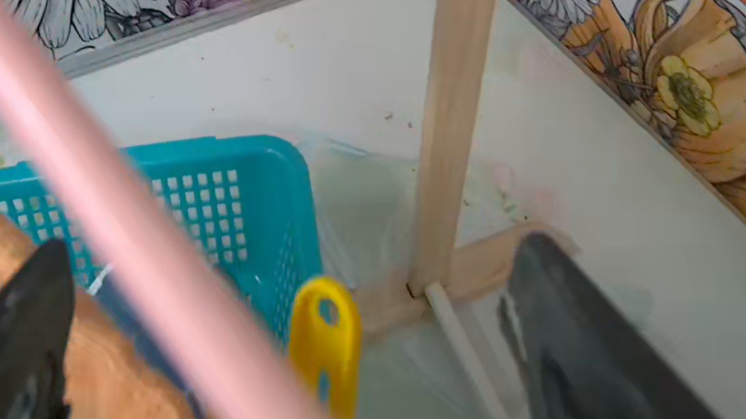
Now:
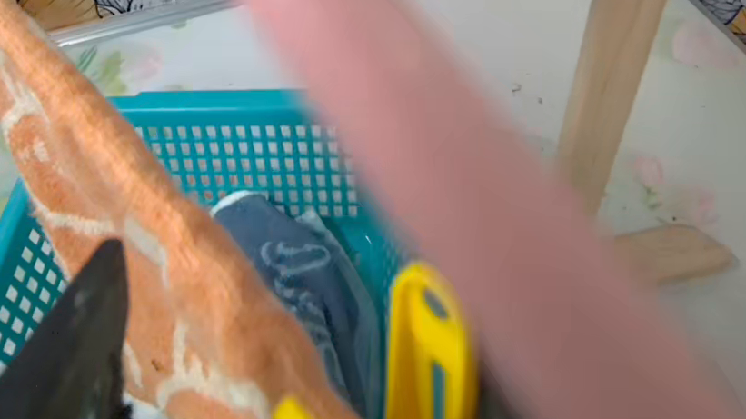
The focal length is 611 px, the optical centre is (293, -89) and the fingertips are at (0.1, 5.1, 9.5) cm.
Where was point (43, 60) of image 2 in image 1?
out of view
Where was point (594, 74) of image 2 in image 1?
[440, 99]
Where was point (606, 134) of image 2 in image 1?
[456, 150]
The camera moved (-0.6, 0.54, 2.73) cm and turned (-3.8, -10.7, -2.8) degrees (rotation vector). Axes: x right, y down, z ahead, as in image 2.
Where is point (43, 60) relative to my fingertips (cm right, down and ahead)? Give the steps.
In image 1: out of view, so can't triangulate
Depth: about 14.7 cm
Right of the camera: about -6.0 cm
Down from the camera: about 3.3 cm
Offset = (right, down, depth) - fingertips = (-6.0, 3.3, 14.7) - (0.1, 5.1, 9.5) = (-6.1, -1.8, 5.2) cm
Between the fingers? no
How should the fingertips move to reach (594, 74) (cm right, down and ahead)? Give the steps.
In image 1: (440, 99)
Lens distortion: small
With the camera's turn undone = (440, 99) rotated by (3.8, 10.7, 2.8) degrees = (555, 76)
Parallax in x = 555 - 594 = -39 px
Pixels from centre = 555 - 293 = 262 px
Depth = (focal length * move right - pixels from centre * move ahead) / parallax = (611 * (-0.6) - 262 * 2.73) / (-39) = (-366.6 - 715.26) / (-39) = -1081.86 / (-39) = 27.7 cm
Right of the camera: about 13.7 cm
Down from the camera: about 6.9 cm
Offset = (right, down, depth) - fingertips = (13.7, 6.9, 27.7) - (0.1, 5.1, 9.5) = (13.6, 1.8, 18.2) cm
Between the fingers? no
